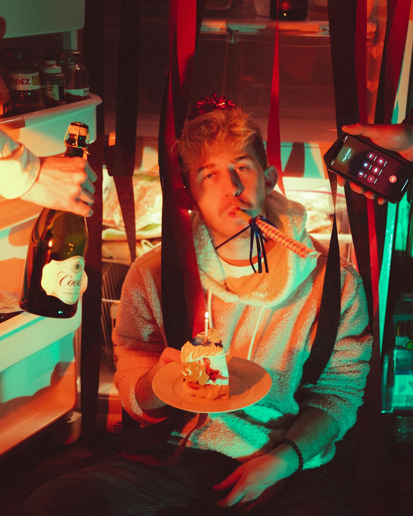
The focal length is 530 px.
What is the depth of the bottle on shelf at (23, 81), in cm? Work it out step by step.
Edge pixels: (16, 48), (28, 113)
True size ≈ 14.1 cm
Apparent size = √((28 − 16)² + (113 − 48)²) = 66 px
Depth = focal length × true size / apparent size = 530 × 14.1 / 66 = 113.2 cm
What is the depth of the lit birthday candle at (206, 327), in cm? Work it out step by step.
Edge pixels: (207, 311), (205, 342)
True size ≈ 6.9 cm
Apparent size = √((207 − 205)² + (342 − 311)²) = 31 px
Depth = focal length × true size / apparent size = 530 × 6.9 / 31 = 118.0 cm
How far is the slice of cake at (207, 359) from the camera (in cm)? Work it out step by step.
Edge pixels: (201, 333), (213, 399)
True size ≈ 14.7 cm
Apparent size = √((213 − 201)² + (399 − 333)²) = 67 px
Depth = focal length × true size / apparent size = 530 × 14.7 / 67 = 116.3 cm
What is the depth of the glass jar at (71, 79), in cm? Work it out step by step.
Edge pixels: (69, 49), (79, 100)
True size ≈ 12.4 cm
Apparent size = √((79 − 69)² + (100 − 49)²) = 52 px
Depth = focal length × true size / apparent size = 530 × 12.4 / 52 = 126.4 cm
